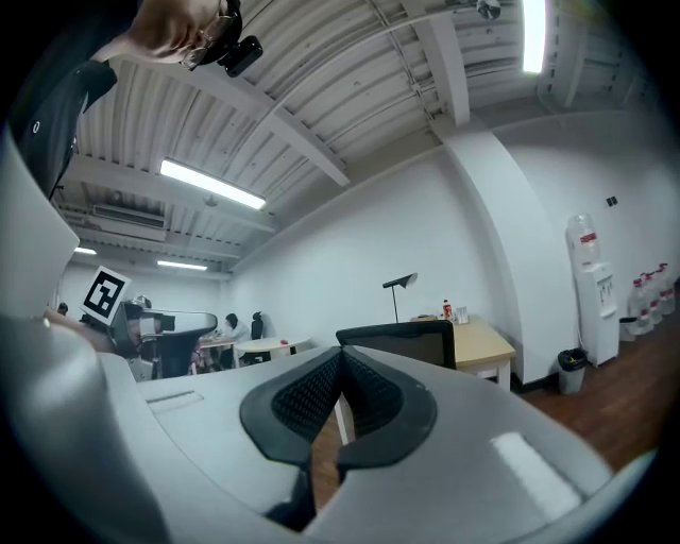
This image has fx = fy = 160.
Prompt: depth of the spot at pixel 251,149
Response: 158.9 cm

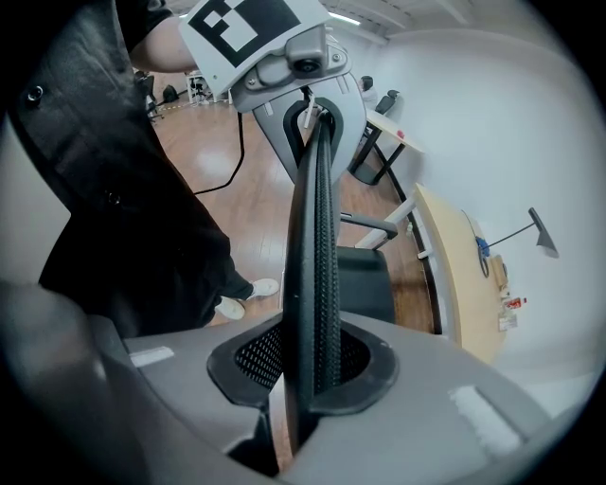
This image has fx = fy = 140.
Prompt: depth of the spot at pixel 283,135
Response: 10.7 cm

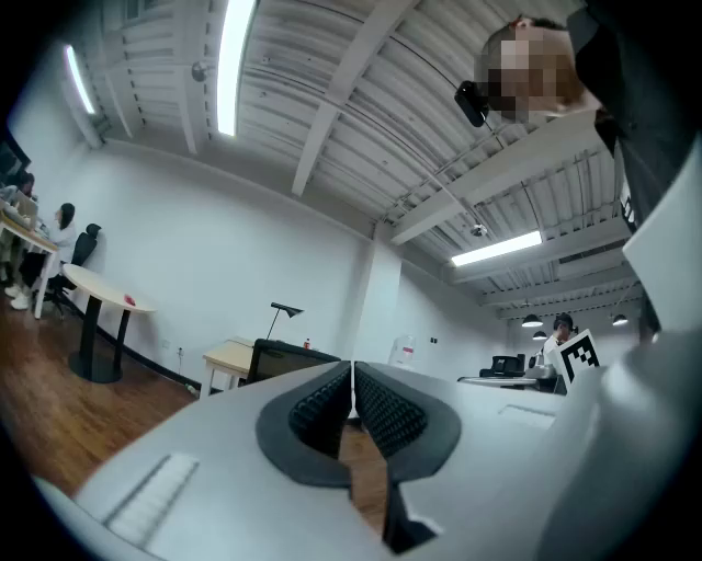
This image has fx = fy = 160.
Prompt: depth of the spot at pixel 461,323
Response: 349.1 cm

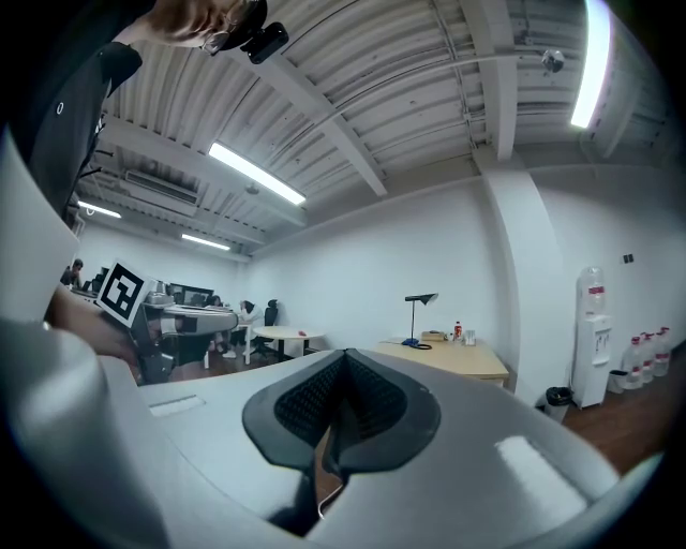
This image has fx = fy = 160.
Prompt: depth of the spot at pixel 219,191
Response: 244.6 cm

